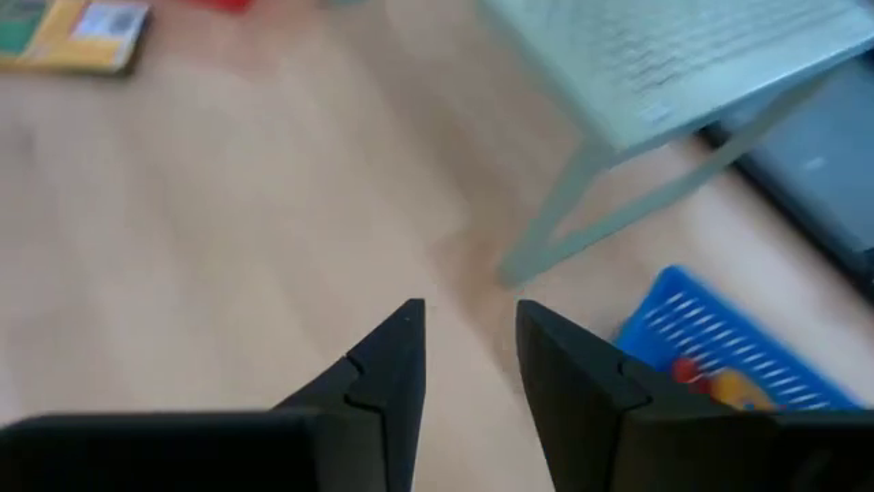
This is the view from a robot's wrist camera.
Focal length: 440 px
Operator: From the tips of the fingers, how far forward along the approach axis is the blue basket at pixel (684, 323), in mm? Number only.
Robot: 154
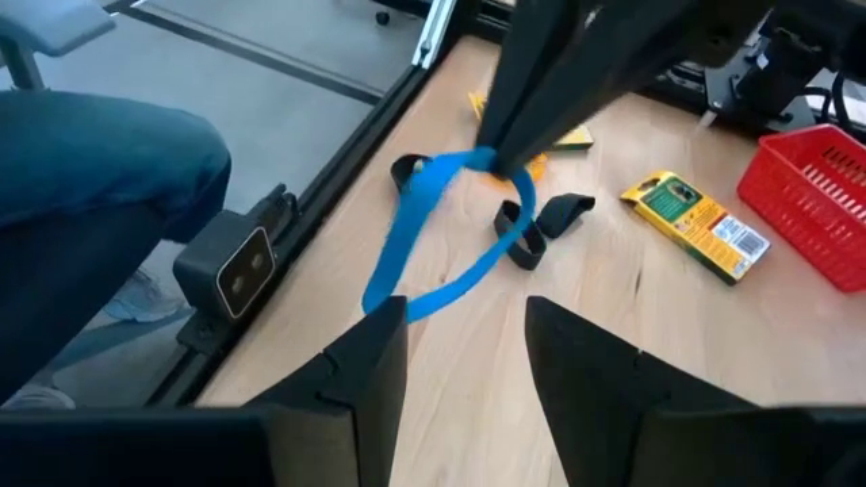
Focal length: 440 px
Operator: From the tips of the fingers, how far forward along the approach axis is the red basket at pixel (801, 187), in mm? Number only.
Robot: 266
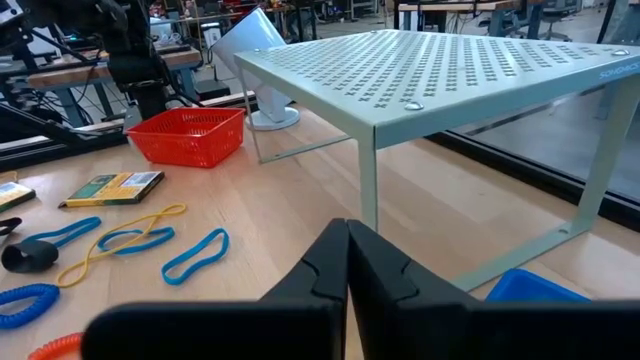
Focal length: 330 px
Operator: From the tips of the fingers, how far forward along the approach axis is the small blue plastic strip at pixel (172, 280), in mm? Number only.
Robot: 131
